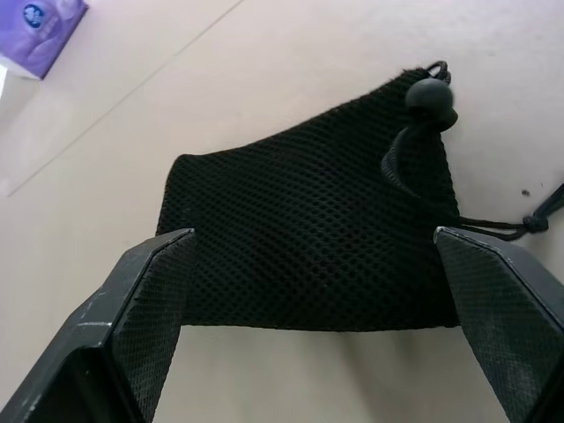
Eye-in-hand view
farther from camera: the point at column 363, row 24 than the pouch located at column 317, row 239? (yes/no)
yes
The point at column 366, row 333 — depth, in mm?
Depth: 127 mm.
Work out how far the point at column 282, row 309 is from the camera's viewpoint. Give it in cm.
Close to 12.8 cm.
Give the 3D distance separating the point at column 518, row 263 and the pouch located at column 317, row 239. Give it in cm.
Just about 6.9 cm.
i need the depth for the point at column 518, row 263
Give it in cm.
Close to 7.1 cm.
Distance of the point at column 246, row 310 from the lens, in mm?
The point at column 246, row 310 sits about 136 mm away.
